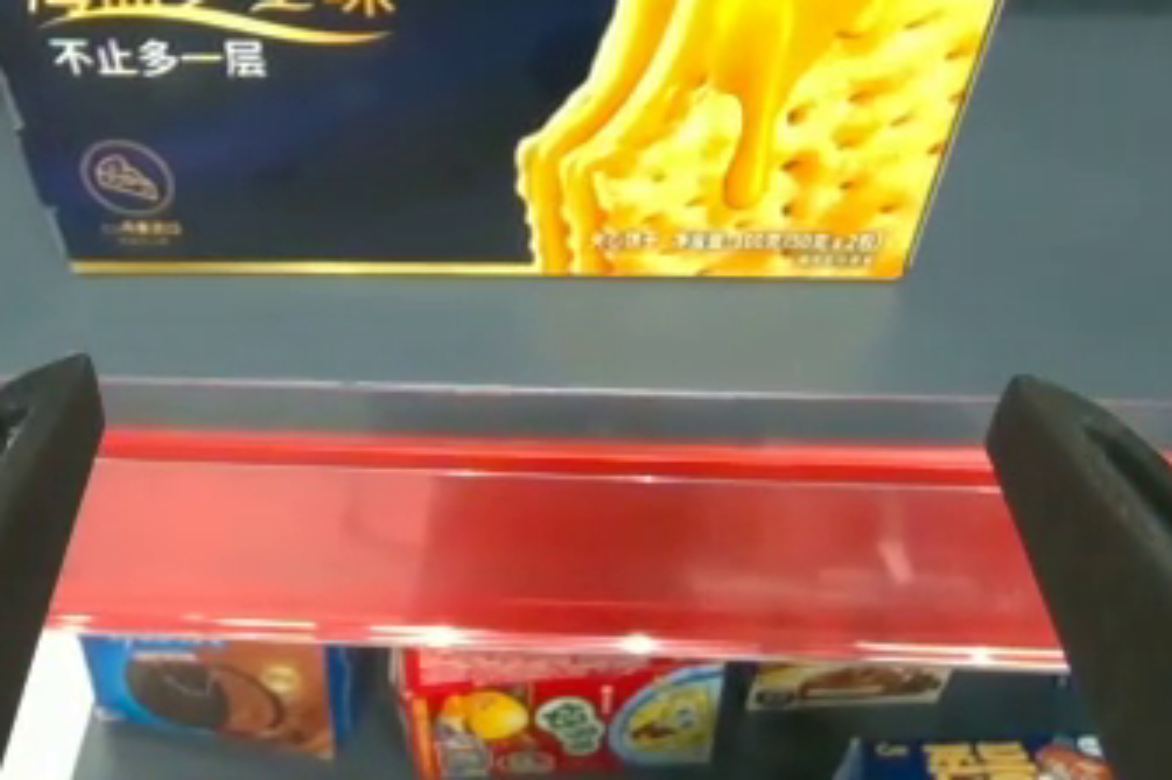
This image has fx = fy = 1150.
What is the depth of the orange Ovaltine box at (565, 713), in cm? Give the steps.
True span ≈ 14.7 cm
Edges: (400, 713), (718, 713)
Span in pixels = 718 - 400 = 318 px
Depth = focal length * true span / span in pixels = 1150 * 14.7 / 318 = 53.2 cm
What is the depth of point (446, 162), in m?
0.195
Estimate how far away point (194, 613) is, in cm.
21.1
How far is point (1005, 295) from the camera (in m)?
0.212
